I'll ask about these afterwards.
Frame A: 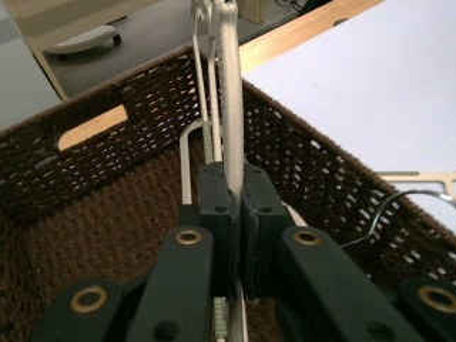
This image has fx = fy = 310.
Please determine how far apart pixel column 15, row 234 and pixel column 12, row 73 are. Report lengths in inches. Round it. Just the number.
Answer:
46
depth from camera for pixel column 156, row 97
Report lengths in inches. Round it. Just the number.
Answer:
13
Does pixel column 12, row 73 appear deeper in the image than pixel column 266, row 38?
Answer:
Yes.
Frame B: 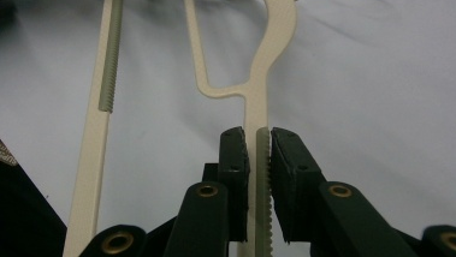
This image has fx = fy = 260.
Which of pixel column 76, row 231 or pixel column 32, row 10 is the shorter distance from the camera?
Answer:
pixel column 76, row 231
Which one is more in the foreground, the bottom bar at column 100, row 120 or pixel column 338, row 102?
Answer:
bottom bar at column 100, row 120
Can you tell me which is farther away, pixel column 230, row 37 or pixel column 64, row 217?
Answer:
pixel column 230, row 37
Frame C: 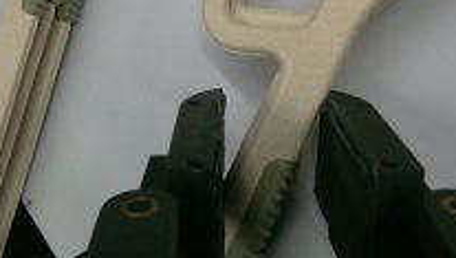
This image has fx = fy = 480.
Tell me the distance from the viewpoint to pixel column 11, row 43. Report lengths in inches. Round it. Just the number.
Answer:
5
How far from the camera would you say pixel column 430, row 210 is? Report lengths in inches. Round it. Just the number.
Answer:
3
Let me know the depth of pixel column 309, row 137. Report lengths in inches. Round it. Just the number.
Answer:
4
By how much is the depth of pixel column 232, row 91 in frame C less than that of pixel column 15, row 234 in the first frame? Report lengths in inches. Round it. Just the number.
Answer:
8
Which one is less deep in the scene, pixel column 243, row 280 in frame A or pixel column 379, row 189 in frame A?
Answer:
pixel column 243, row 280 in frame A
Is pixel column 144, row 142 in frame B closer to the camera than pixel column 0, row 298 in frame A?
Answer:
Yes.
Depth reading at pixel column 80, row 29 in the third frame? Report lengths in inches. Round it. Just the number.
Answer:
5
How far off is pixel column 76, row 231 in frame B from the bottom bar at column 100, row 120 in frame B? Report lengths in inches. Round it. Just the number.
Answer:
2
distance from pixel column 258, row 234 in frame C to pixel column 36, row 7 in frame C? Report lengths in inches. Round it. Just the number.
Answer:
3
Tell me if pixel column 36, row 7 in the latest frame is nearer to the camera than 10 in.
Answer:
Yes.
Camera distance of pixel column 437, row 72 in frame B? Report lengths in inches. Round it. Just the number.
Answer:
7
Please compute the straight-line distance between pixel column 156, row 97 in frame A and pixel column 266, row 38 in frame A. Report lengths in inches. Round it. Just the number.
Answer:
13
